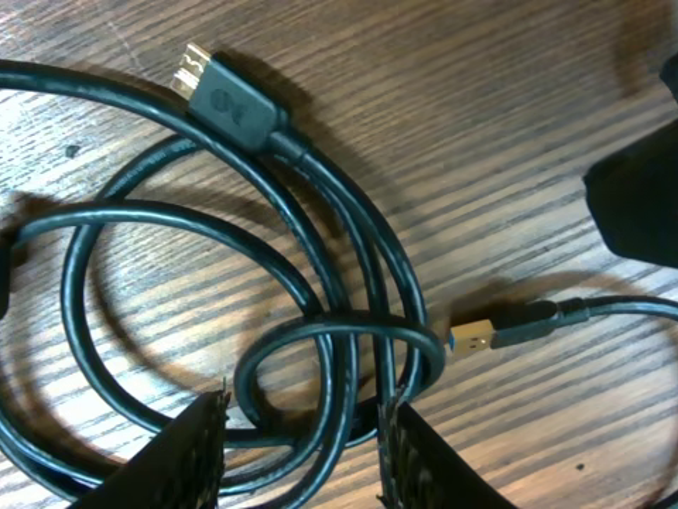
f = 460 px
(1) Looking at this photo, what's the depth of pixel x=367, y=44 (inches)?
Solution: Somewhere near 4.6 in.
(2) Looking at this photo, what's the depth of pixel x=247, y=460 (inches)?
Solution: Somewhere near 5.8 in.
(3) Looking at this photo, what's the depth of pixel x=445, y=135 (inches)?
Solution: Somewhere near 5.0 in.
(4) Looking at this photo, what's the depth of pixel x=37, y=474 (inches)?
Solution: Somewhere near 5.1 in.
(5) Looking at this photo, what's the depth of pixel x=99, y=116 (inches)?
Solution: Somewhere near 4.3 in.
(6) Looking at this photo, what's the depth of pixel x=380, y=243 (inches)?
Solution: Somewhere near 4.7 in.
